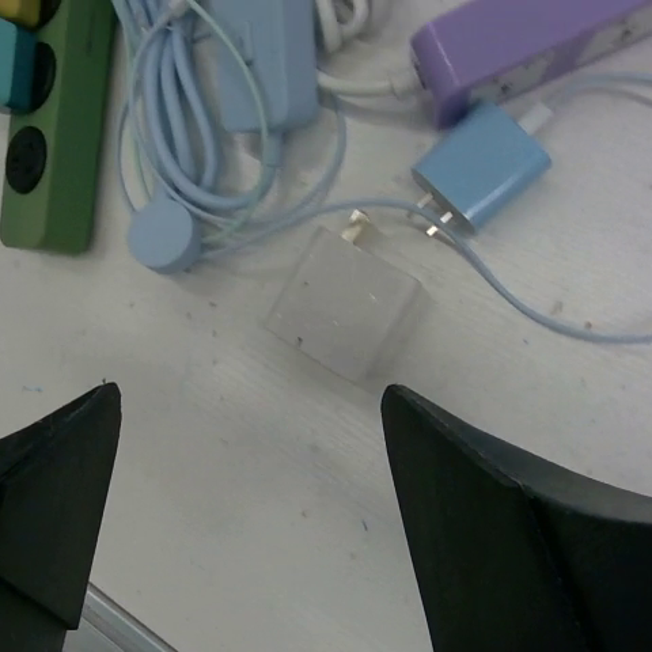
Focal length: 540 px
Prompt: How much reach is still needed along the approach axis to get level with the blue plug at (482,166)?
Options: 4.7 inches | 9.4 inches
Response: 4.7 inches

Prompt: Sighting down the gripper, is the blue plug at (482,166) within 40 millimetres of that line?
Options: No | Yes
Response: No

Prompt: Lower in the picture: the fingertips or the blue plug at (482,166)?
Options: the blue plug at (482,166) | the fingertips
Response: the fingertips

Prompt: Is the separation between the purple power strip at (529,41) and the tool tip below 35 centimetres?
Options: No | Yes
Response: Yes

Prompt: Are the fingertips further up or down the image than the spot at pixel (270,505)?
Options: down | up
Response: up

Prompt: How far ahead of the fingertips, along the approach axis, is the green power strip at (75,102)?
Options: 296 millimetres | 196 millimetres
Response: 196 millimetres

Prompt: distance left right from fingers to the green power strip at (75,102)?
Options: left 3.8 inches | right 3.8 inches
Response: left 3.8 inches

